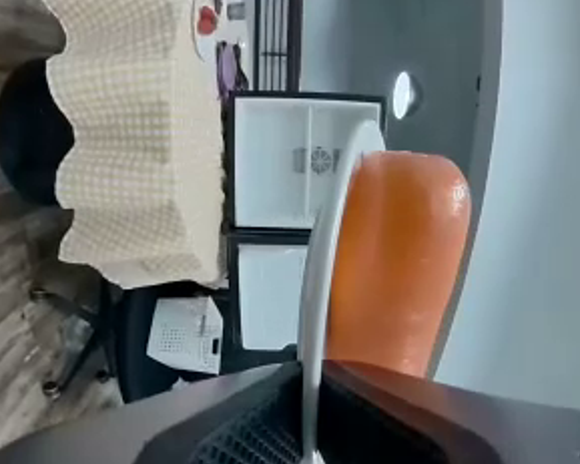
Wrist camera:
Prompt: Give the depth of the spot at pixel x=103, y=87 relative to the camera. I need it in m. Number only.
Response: 0.44

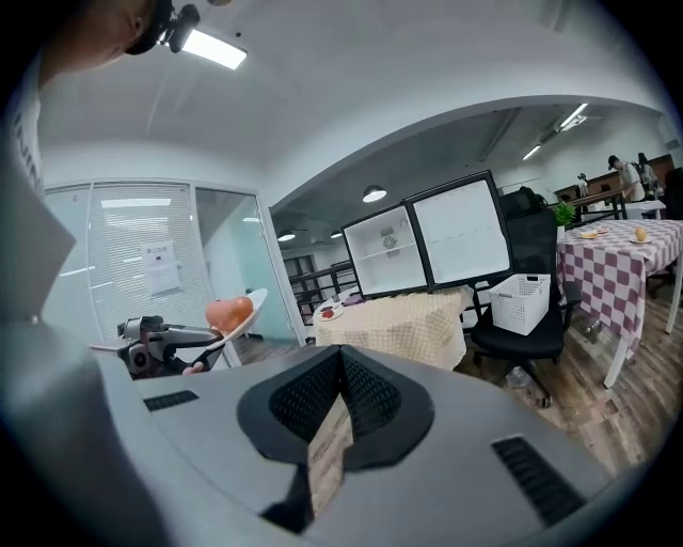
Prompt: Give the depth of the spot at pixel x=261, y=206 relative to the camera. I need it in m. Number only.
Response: 1.99

